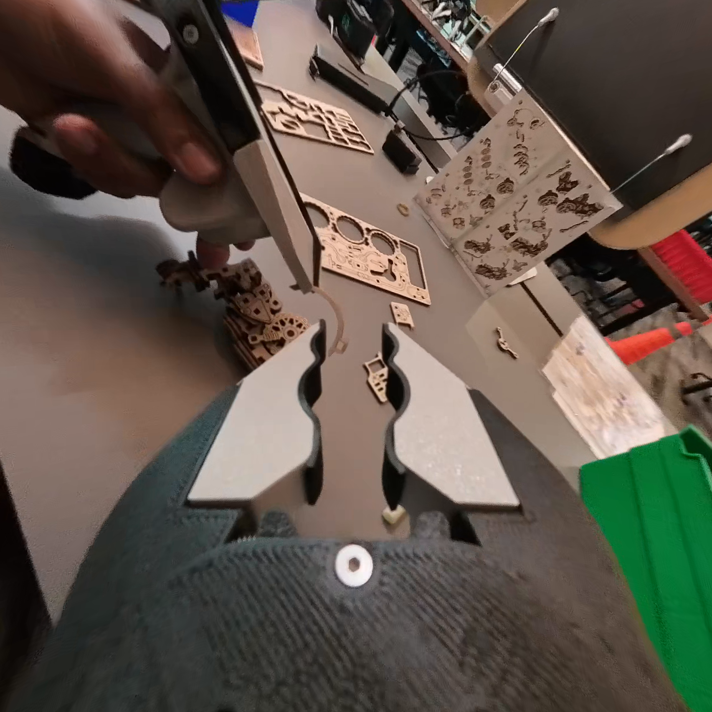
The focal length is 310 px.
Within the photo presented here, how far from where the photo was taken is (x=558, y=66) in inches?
14.18

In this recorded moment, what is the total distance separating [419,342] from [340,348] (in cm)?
10.5

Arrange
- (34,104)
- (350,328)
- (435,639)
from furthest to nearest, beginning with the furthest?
(350,328), (34,104), (435,639)

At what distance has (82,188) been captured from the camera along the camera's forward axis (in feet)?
0.53

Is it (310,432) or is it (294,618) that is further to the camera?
(310,432)

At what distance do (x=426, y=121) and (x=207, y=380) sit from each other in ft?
2.48

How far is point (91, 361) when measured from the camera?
15.8cm

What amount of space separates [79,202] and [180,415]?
0.15 m

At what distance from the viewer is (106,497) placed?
0.451 feet

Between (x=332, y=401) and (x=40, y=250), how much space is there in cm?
18.9

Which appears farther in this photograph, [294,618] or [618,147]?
[618,147]

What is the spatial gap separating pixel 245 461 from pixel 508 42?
561 mm

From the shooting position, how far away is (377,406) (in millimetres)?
238

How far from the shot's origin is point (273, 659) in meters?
0.04

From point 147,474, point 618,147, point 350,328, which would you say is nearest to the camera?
point 147,474

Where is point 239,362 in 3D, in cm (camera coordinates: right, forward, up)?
(-7.5, 19.8, -0.4)

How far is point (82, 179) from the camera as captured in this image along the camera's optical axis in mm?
157

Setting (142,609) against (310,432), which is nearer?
(142,609)

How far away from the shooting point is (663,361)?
3.47m

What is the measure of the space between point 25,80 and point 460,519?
0.785 feet

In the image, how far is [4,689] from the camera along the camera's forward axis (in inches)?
4.90

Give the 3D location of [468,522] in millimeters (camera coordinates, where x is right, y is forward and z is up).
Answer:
(22, 62, -33)

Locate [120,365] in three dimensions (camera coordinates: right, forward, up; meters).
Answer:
(-0.125, 0.164, -0.005)
